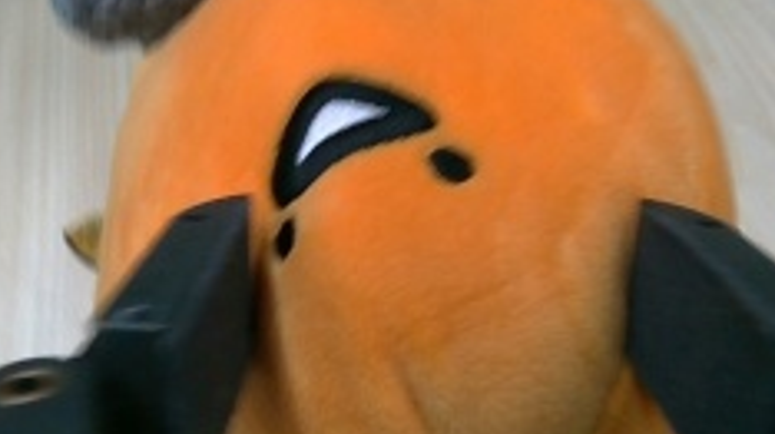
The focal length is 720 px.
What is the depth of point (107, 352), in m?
0.065
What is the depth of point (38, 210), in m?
0.209
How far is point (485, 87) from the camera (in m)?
0.103
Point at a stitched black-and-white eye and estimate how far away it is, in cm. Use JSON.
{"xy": [346, 130], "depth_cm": 9.8}
